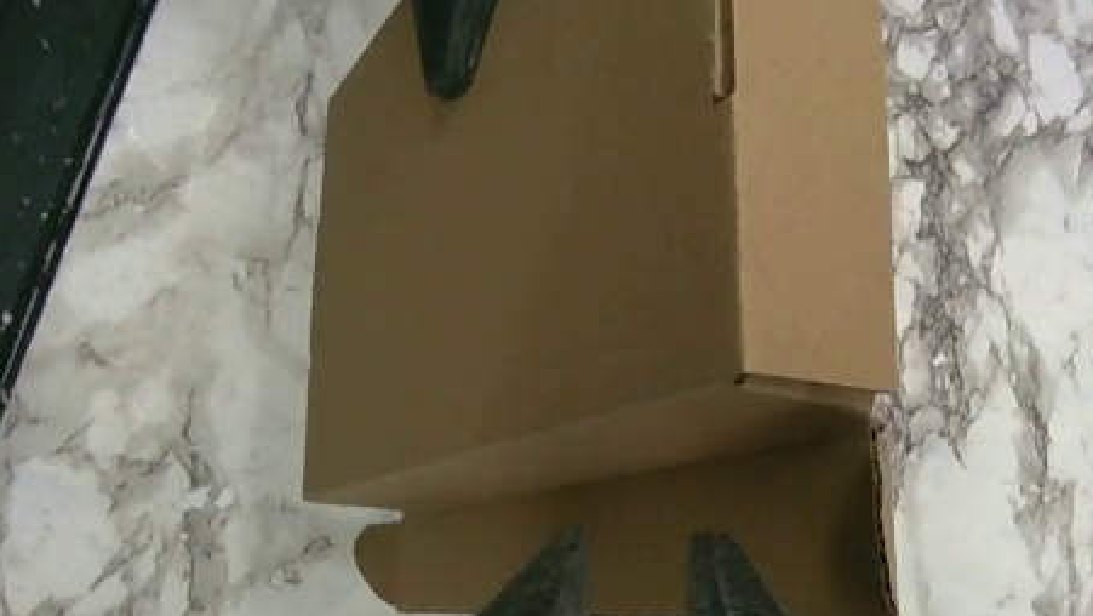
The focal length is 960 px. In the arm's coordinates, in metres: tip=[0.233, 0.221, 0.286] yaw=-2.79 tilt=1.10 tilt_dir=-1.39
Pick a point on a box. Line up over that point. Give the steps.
Box: pixel (604, 270)
Going straight down, the gripper lands at: (439, 594)
Offset right in the picture ≈ -0.006 m (measured parallel to the ground, though from here the point appears right of the landing spot)
Offset up in the picture ≈ 0.045 m
Picture right, in the arm's axes = (cos(yaw), sin(yaw)) = (cos(-2.79), sin(-2.79)) = (-0.939, -0.344)
Picture up, in the arm's axes = (-sin(yaw), cos(yaw)) = (0.344, -0.939)
Move = offset right × picture right + offset up × picture up = -0.006 × (-0.939, -0.344) + 0.045 × (0.344, -0.939) = (0.021, -0.040) m
Target = tip + move = (0.233, 0.221) + (0.021, -0.040) = (0.254, 0.181) m
Distance to move = √(0.021² + (-0.040)²) = 0.045 m
Already lined up (within 0.02 m)? 0.045 ≥ 0.02, so no
